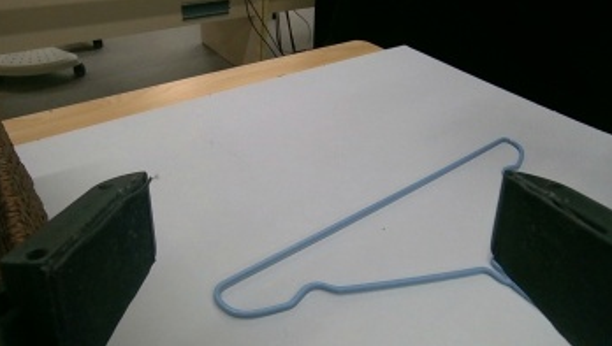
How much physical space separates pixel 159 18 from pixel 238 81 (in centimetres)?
108.8

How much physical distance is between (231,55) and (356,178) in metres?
1.669

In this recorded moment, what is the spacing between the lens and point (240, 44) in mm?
1795

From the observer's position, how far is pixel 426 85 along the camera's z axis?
1.889ft

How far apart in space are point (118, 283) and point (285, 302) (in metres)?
0.207

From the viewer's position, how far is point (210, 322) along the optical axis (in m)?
0.252

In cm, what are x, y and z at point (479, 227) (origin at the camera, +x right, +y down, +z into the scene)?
(15.5, 4.9, 35.3)

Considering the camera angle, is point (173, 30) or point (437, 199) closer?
point (437, 199)

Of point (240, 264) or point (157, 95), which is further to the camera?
point (157, 95)

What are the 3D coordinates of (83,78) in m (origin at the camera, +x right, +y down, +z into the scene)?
(-1.000, -0.427, 1.643)

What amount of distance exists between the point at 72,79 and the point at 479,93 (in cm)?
169.4

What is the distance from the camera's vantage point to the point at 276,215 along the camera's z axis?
1.101ft

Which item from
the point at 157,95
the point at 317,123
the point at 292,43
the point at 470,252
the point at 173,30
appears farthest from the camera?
the point at 173,30

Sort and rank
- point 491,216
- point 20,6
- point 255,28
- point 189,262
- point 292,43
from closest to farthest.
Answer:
point 189,262 < point 491,216 < point 20,6 < point 255,28 < point 292,43

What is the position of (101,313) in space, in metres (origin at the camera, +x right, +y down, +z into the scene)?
(-0.038, 0.026, 0.069)

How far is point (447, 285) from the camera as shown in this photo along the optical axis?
299 millimetres

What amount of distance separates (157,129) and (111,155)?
62mm

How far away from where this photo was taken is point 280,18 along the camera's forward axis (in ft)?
6.530

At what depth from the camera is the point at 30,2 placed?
44.01 inches

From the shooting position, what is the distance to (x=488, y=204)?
379mm

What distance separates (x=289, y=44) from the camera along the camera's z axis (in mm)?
1937

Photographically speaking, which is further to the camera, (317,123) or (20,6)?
(20,6)

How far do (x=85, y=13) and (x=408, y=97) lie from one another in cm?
122.0
